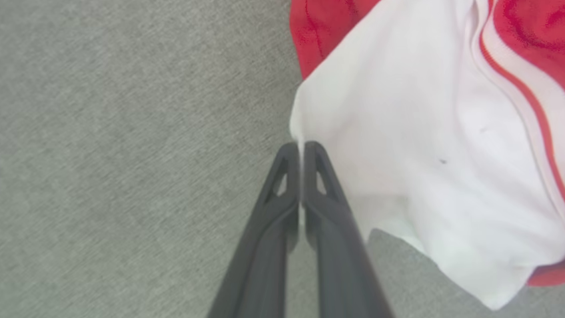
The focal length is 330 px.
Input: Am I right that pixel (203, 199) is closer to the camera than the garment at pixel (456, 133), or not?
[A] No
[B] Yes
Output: A
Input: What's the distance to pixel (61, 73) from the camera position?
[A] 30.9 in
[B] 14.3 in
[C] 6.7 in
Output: C
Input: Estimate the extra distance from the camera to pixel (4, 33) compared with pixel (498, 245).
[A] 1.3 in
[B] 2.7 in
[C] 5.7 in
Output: A
